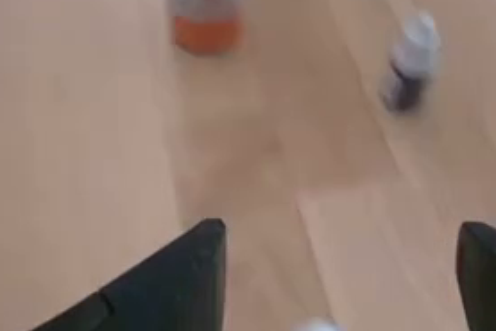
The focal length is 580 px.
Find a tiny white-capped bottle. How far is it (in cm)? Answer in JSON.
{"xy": [416, 56], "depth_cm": 24.3}
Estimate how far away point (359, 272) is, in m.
0.221
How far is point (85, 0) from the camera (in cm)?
30.2
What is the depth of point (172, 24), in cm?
27.7
